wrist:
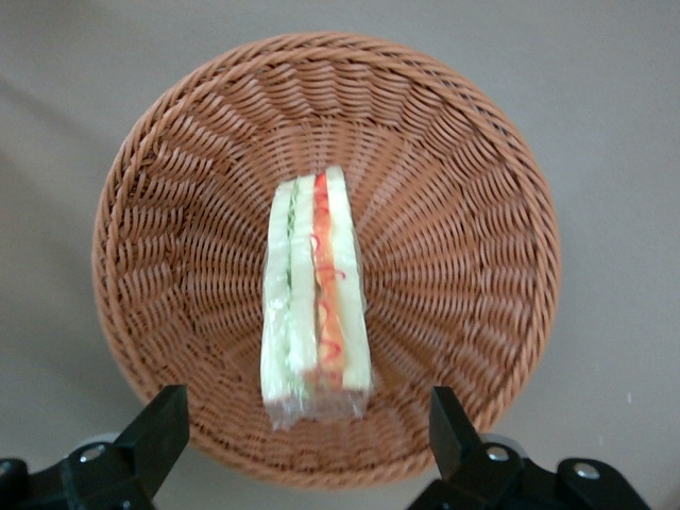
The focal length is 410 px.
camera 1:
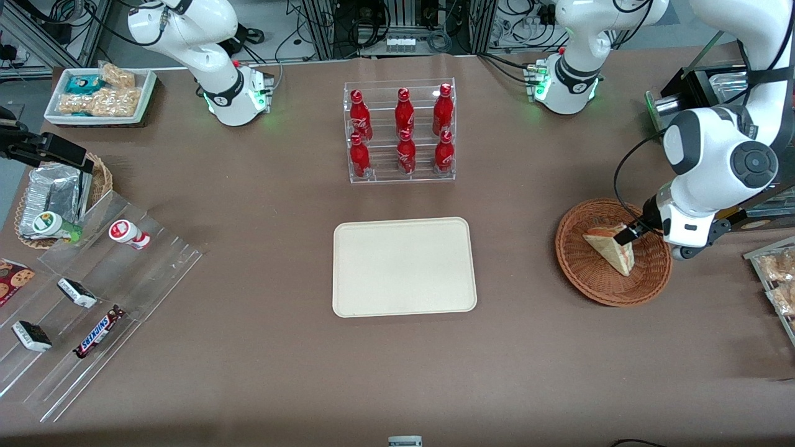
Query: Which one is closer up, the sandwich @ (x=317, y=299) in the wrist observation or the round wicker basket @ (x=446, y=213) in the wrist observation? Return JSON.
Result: {"value": "sandwich"}
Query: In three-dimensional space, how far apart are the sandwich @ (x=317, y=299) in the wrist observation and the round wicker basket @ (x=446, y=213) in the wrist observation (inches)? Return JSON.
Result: {"value_in": 5.0}
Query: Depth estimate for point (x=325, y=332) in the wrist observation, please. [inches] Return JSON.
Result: {"value_in": 7.8}
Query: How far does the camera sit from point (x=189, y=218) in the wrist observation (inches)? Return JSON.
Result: {"value_in": 11.6}
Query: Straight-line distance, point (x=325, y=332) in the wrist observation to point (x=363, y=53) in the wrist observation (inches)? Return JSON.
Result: {"value_in": 6.1}
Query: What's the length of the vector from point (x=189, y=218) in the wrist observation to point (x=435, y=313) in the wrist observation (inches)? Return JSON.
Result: {"value_in": 7.5}
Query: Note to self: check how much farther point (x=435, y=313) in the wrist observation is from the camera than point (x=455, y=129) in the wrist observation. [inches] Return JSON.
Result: {"value_in": 2.1}
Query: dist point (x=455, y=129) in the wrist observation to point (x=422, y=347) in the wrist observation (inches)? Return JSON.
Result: {"value_in": 6.1}
